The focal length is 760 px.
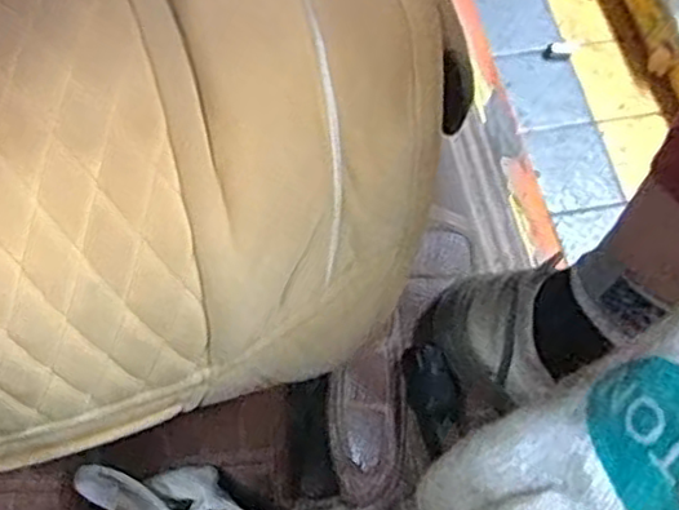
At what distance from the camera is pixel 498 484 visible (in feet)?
0.744

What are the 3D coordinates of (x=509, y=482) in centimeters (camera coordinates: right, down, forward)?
(4.6, 6.4, 22.5)

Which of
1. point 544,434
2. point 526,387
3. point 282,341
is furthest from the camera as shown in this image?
point 526,387

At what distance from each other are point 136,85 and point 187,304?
0.303 ft

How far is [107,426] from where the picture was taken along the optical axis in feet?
1.148

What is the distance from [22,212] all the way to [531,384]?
0.342 metres

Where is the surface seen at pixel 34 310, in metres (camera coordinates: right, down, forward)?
(-0.123, 0.022, 0.289)

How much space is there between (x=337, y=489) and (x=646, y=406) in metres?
0.332

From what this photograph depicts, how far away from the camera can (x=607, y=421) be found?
216 mm

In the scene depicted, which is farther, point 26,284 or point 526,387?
point 526,387

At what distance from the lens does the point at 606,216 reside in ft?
4.338

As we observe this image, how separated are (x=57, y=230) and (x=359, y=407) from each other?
0.289 metres

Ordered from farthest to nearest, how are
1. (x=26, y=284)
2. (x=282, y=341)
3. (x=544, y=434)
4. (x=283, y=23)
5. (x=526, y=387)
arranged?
(x=526, y=387)
(x=282, y=341)
(x=283, y=23)
(x=26, y=284)
(x=544, y=434)

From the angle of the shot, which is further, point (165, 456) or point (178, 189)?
point (165, 456)

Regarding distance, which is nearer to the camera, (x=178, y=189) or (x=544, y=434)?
(x=544, y=434)

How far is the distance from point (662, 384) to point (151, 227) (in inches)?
7.16

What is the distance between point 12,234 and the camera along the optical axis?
28.3cm

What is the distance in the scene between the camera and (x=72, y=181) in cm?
29.1

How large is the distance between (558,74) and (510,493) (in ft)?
4.397

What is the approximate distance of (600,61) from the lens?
58.32 inches

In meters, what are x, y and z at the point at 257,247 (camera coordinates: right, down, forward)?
(-0.035, -0.003, 0.319)

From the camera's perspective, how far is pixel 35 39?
30.6cm

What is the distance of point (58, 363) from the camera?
30.7 cm
